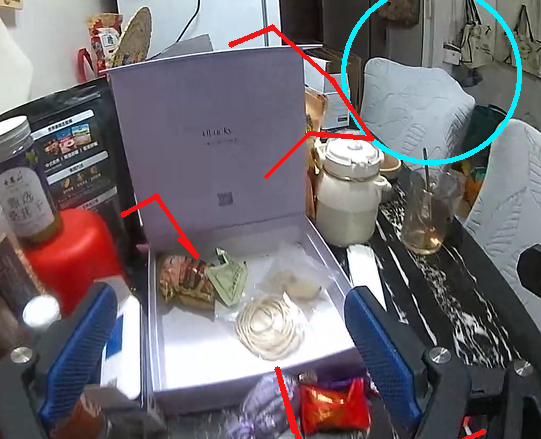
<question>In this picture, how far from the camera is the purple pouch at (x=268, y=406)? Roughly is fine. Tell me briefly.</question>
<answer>I'd say 26cm.</answer>
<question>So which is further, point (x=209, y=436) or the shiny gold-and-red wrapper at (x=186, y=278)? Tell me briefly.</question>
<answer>The shiny gold-and-red wrapper at (x=186, y=278) is the farther one.</answer>
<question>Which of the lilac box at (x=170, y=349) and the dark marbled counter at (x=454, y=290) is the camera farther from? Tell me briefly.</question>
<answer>The dark marbled counter sits farther back.</answer>
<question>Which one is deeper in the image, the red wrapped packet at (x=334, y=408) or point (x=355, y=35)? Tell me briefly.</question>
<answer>Point (x=355, y=35), by depth.</answer>
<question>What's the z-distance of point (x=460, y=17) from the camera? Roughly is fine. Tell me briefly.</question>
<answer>I'd estimate 151cm.</answer>
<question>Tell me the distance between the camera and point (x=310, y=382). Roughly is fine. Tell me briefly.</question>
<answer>Looks like 29cm.</answer>
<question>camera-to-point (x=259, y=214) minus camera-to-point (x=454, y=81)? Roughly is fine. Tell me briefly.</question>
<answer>Approximately -20cm.</answer>
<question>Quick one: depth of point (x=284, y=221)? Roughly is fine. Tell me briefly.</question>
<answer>Roughly 46cm.</answer>
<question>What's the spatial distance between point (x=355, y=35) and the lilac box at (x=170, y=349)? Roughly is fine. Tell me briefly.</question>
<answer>They're about 345cm apart.</answer>
